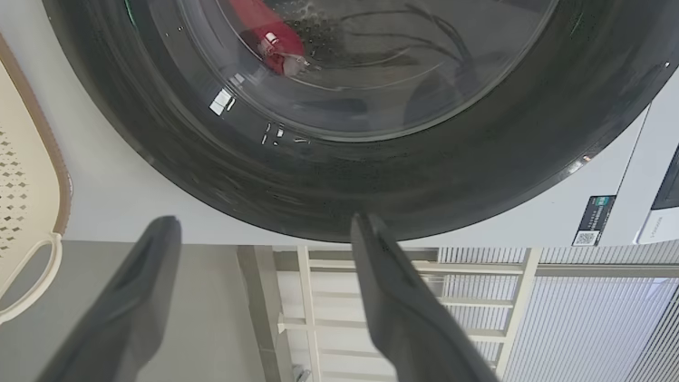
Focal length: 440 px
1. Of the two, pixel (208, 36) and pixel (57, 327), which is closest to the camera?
The nearer one is pixel (208, 36).
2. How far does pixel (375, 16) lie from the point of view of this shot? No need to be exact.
Its depth is about 44 centimeters.
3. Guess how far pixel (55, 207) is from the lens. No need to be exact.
I'd say 46 centimeters.
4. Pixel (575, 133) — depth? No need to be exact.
38 centimeters.
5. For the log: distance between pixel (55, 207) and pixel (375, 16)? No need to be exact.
About 41 centimeters apart.
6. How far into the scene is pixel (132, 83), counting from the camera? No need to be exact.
Close to 37 centimeters.
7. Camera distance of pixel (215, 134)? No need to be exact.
Pixel (215, 134) sits about 42 centimeters away.
